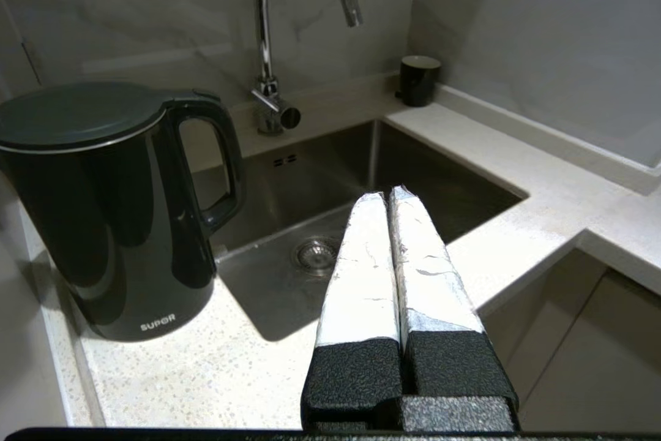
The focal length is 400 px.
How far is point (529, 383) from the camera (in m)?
0.858
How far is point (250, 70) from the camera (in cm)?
69.2
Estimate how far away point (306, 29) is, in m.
0.731
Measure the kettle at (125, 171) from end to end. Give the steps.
Physical size ≈ 24.7 cm
Opposite edges: (66, 85), (211, 294)
Size in pixels = √((211 − 66)² + (294 − 85)²) = 254 px
